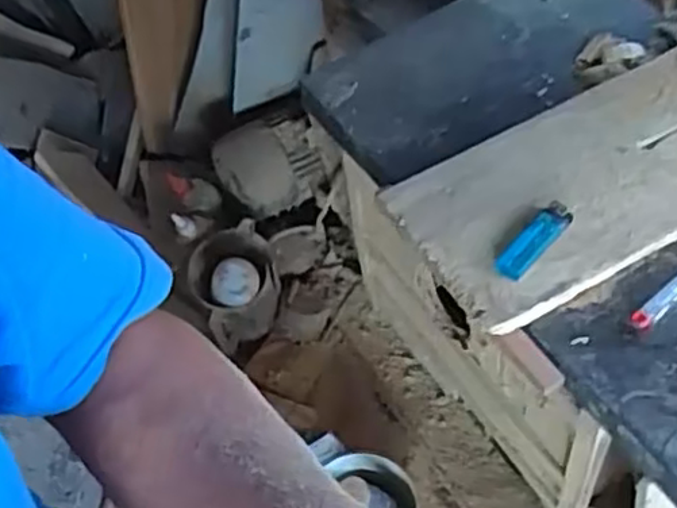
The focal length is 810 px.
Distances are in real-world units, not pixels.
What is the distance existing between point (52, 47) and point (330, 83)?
1.764 metres

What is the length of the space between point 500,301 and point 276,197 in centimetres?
106.8

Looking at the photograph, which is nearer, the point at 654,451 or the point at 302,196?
the point at 654,451

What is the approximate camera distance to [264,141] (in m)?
1.688

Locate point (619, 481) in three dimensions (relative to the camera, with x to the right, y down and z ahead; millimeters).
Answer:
(448, 364, 1272)

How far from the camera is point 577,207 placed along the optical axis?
68.2 cm

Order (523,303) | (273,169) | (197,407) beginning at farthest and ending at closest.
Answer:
1. (273,169)
2. (523,303)
3. (197,407)

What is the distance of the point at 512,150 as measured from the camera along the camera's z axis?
0.730 meters

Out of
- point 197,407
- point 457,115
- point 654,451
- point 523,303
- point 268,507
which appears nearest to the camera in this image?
point 268,507

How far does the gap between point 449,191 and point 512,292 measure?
0.131 m

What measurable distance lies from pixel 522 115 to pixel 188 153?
4.535ft

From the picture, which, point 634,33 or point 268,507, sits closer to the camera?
point 268,507

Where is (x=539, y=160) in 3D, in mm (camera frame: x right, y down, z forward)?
(173, -79, 721)

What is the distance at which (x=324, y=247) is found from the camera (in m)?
1.708

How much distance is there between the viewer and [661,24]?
0.845 metres

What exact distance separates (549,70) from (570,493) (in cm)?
57.3

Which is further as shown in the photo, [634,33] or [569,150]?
[634,33]

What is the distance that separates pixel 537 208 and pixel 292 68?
3.032ft

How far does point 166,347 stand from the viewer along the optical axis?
14.88 inches

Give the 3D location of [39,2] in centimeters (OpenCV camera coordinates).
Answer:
(-85.0, -70.7, 238.8)

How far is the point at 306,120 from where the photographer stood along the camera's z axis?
1.618 metres

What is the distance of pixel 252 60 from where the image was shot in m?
1.513

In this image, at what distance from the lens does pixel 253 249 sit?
1558mm
